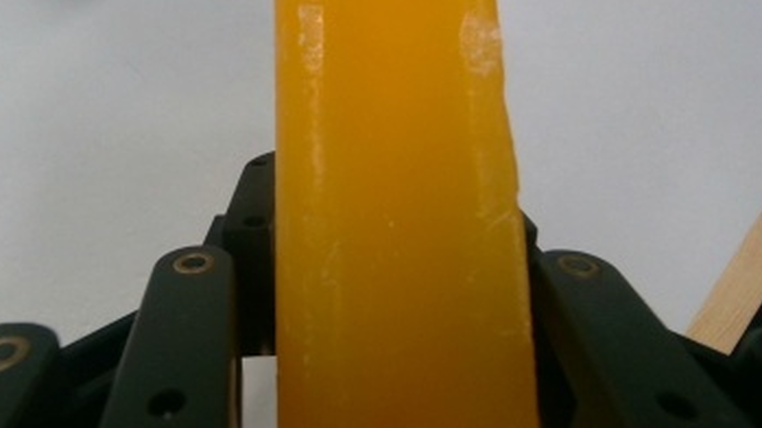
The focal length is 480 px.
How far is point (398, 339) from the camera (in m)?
0.07
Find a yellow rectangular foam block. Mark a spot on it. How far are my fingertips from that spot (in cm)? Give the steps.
Where the fingertips would meet: pixel (348, 182), depth: about 10.8 cm
Yellow rectangular foam block: pixel (407, 359), depth: about 6.7 cm
Forward = object depth - fingertip depth = 6.7 - 10.8 = -4.1 cm
Right of the fingertips: about 0.7 cm
Down from the fingertips: about 2.7 cm
Distance = sqrt(forward^2 + right^2 + down^2) = sqrt((-4.1)^2 + 0.7^2 + 2.7^2) = 5.0 cm
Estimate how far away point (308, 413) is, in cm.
6.6
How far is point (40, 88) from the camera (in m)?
0.17
